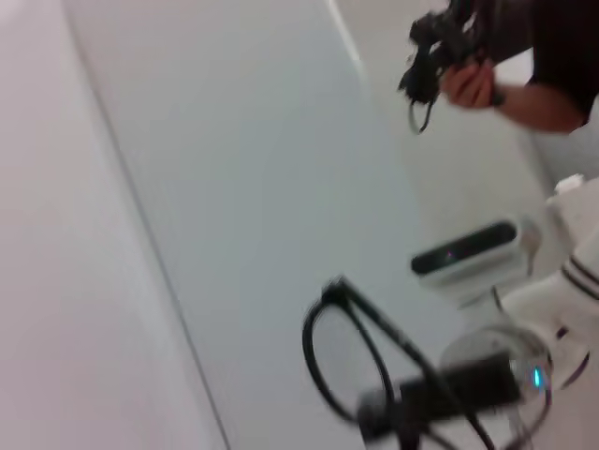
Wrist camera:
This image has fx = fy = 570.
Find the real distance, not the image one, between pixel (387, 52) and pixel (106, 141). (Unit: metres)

1.408 m

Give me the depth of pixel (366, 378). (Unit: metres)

0.760 m

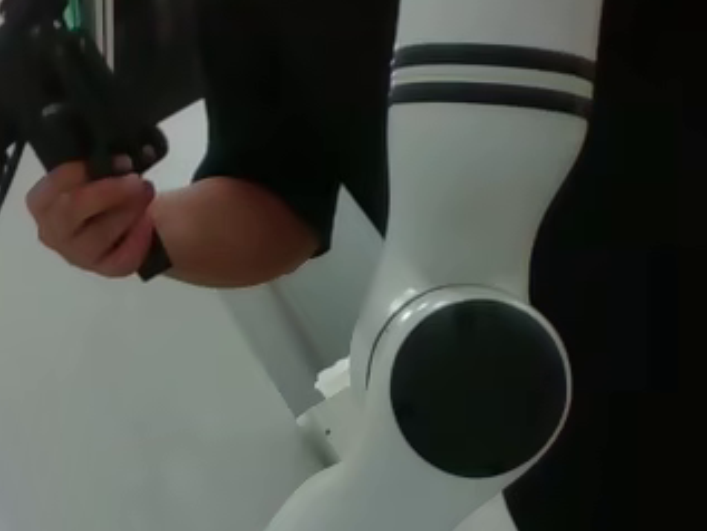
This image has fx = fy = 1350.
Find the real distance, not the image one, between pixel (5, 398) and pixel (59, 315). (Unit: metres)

0.145 m

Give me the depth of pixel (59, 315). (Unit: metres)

1.931 m

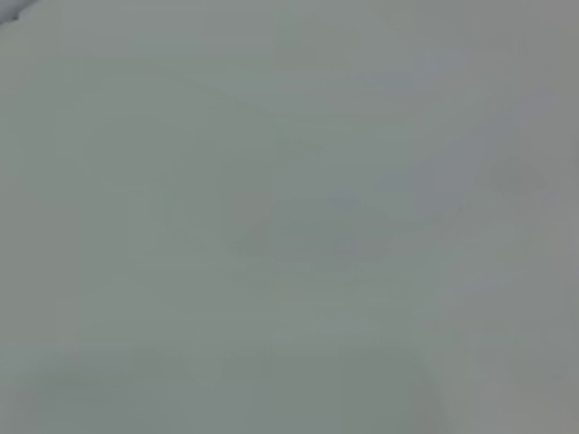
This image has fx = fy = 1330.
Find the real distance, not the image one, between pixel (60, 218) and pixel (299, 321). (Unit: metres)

0.070 m

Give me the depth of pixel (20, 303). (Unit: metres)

0.332 m

